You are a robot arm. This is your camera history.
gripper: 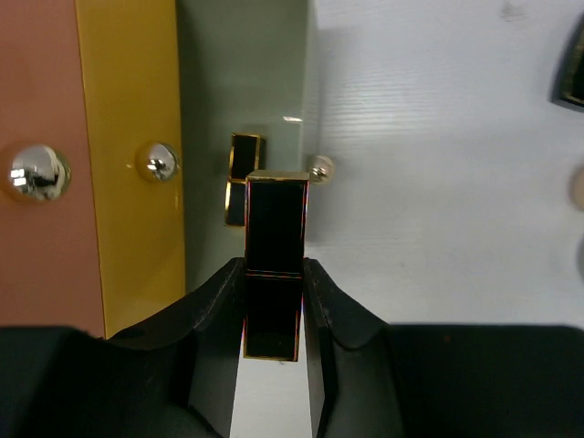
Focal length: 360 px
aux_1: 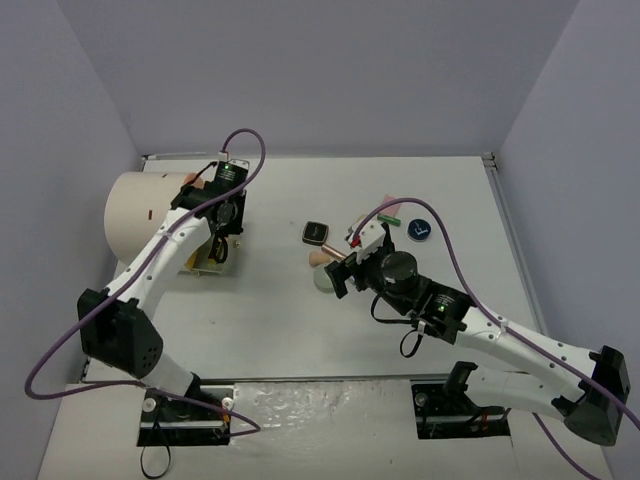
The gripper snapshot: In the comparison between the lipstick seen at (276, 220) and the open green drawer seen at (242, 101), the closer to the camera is the lipstick.
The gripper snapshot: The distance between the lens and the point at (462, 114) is 27.9 centimeters.
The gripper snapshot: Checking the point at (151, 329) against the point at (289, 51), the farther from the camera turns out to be the point at (289, 51).
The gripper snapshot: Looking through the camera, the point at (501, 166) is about 28.1 centimeters away.
